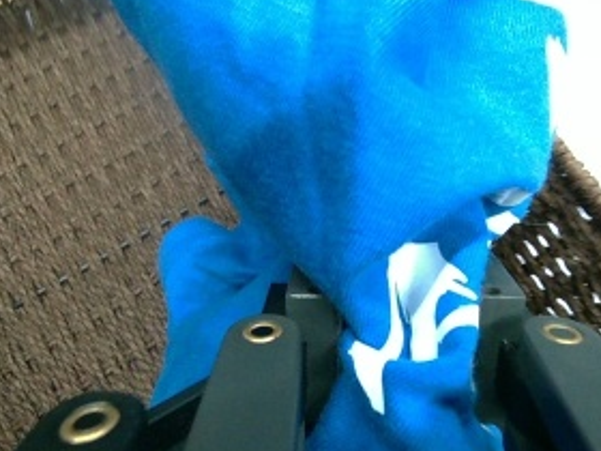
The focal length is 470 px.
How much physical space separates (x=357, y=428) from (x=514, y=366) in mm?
27

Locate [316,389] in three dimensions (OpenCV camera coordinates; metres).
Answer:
(0.003, 0.029, 0.081)

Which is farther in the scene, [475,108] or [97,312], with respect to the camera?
[97,312]

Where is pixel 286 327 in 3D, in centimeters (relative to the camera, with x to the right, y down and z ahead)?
(-0.2, 1.6, 7.4)

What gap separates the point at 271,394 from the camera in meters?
0.059

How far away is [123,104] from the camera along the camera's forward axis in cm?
29.1

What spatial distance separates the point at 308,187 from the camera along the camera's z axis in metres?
0.074

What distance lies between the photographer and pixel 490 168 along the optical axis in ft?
0.224

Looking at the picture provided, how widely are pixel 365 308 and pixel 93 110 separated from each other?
0.266 meters

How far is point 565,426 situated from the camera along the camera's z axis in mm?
53

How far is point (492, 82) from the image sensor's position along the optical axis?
0.069 meters

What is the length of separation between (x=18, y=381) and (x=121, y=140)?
0.139 metres

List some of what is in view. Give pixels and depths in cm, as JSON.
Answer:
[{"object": "brown wicker basket", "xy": [13, 190], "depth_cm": 27.6}, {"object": "bunched blue garment", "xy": [357, 144], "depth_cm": 6.7}]

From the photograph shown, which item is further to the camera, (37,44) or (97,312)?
(37,44)

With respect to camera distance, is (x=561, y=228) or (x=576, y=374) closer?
(x=576, y=374)

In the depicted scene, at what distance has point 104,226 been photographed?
268 mm

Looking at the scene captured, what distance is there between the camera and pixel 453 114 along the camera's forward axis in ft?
0.223

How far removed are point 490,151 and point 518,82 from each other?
0.012 meters
